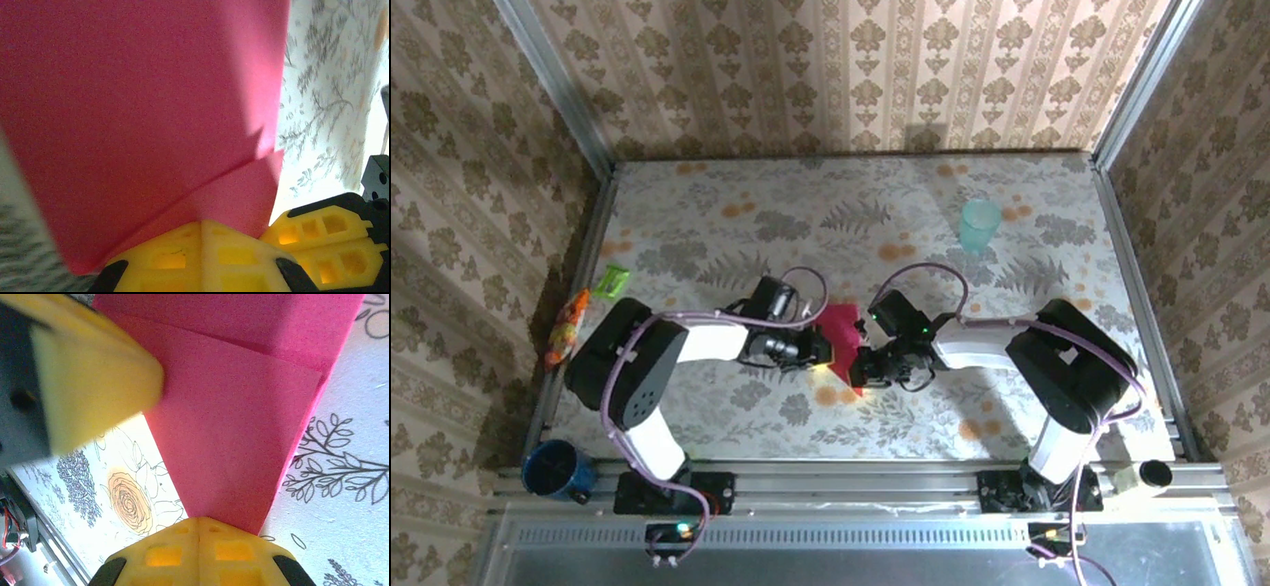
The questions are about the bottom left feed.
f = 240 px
Operator: Camera distance of pixel 126,373?
Robot: 69 millimeters
Operator: How much distance separates the camera from the folded magenta paper @ 237,434?
Robot: 69 millimeters
Operator: What's the depth of pixel 194,324 in this frame?
Robot: 70 millimeters
Operator: For pixel 341,489 and pixel 190,443, whose distance to the camera is larger?
Robot: Pixel 190,443
Operator: Of pixel 209,412 and pixel 379,351, which lies nearer to the camera?
Robot: Pixel 379,351
